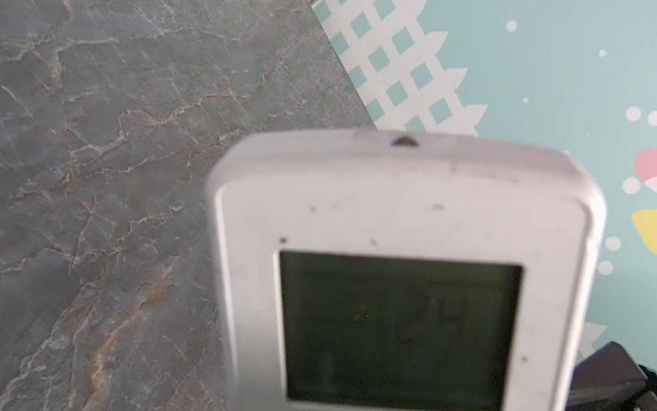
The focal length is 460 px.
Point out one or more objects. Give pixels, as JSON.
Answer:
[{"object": "smooth grey display window", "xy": [401, 333]}]

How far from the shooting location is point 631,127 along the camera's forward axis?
0.58 m

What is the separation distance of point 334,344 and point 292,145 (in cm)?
2.8

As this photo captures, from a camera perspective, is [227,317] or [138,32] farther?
[138,32]

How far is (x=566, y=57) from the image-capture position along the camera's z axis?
1.972 feet

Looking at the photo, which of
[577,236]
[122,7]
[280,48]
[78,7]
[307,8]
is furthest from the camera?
[307,8]

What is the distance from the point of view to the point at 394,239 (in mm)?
62

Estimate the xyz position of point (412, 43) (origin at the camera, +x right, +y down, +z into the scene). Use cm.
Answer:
(13.5, -23.9, 70.8)

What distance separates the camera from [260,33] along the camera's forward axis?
0.58 m

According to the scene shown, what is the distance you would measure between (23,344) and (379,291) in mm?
270

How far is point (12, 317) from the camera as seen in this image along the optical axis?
272 millimetres

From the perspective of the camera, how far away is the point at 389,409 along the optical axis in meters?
0.07

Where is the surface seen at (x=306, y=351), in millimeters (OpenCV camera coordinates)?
(-3, 20, 71)

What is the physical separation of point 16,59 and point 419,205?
1.182ft

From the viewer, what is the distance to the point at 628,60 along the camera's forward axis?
0.56 metres

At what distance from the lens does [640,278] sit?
0.62m

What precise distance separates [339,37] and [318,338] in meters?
0.75

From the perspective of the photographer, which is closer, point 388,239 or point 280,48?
point 388,239
